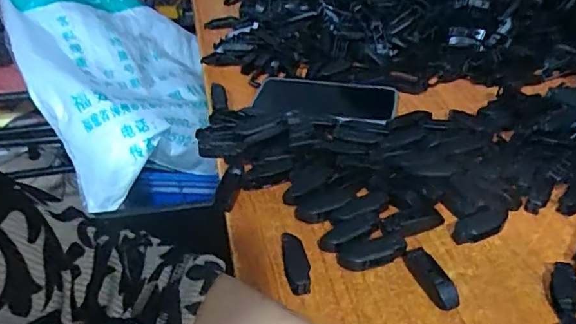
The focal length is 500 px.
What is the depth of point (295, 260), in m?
0.39
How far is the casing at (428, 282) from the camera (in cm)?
39.3
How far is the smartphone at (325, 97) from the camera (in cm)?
58.2
